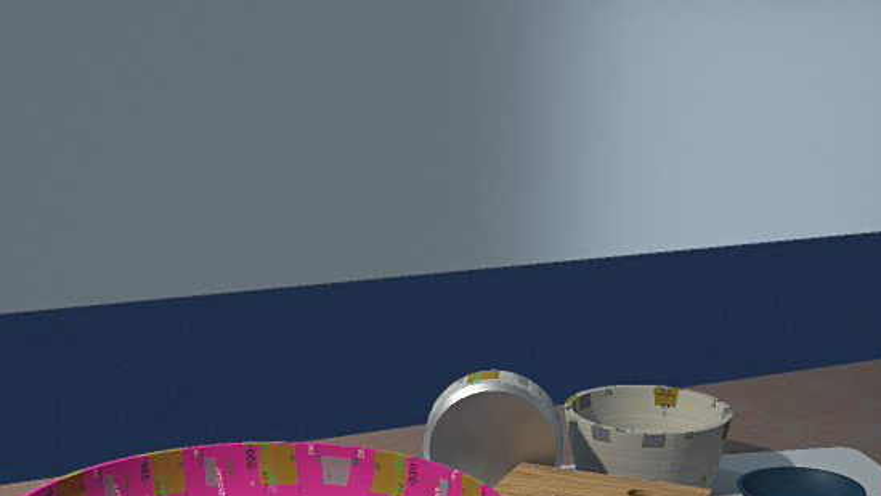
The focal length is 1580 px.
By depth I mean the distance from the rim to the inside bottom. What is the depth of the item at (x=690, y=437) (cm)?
4.2
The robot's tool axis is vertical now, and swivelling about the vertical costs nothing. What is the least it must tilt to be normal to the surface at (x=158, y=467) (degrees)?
87
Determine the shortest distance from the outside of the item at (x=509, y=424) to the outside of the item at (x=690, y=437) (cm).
1.7
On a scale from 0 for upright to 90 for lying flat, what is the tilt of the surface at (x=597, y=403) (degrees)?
9
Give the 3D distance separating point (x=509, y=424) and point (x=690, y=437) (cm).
11.6
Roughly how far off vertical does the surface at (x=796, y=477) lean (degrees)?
41
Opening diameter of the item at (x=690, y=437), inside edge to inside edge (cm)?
9.9
